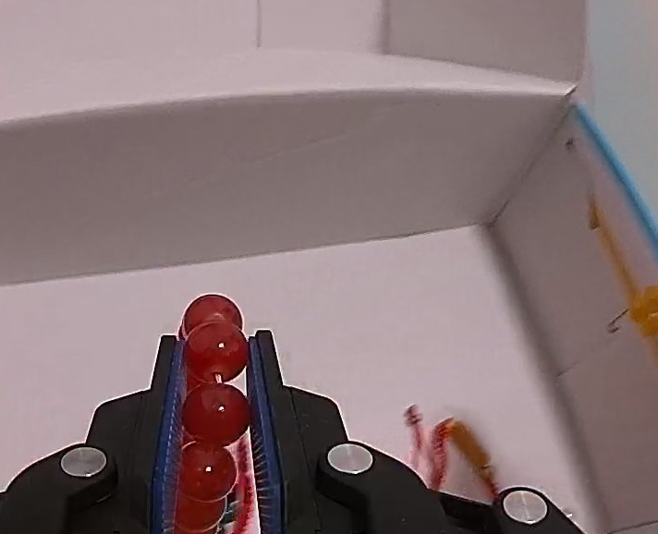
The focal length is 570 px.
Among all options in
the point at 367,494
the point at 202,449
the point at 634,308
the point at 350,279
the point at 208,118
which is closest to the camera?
the point at 367,494

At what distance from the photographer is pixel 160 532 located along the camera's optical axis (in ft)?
0.214

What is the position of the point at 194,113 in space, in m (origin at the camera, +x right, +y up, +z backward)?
(-0.052, 0.061, -0.214)

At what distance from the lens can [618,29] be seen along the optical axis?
681 millimetres

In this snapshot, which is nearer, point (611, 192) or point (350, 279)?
point (611, 192)

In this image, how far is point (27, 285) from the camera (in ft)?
0.895

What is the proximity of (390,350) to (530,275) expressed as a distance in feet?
0.352

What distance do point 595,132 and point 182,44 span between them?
303mm

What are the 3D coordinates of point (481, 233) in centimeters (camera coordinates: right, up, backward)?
(10.3, 2.1, -37.3)

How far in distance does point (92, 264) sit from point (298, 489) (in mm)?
237

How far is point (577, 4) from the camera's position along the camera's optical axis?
0.271m

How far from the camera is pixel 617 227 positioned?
0.886 feet

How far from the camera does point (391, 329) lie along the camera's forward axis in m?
0.319

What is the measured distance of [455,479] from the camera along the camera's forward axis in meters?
0.280

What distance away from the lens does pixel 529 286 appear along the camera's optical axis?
1.146ft

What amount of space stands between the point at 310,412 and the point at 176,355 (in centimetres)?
3.1

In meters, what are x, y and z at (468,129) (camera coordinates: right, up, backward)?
(0.073, 0.068, -0.281)

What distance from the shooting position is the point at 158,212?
0.847ft

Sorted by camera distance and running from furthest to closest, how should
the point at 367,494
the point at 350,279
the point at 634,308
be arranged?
the point at 350,279
the point at 634,308
the point at 367,494

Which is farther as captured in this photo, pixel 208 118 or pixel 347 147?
pixel 347 147

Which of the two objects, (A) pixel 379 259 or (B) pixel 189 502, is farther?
(A) pixel 379 259

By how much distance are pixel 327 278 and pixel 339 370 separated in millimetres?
56

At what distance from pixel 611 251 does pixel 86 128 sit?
0.261 metres
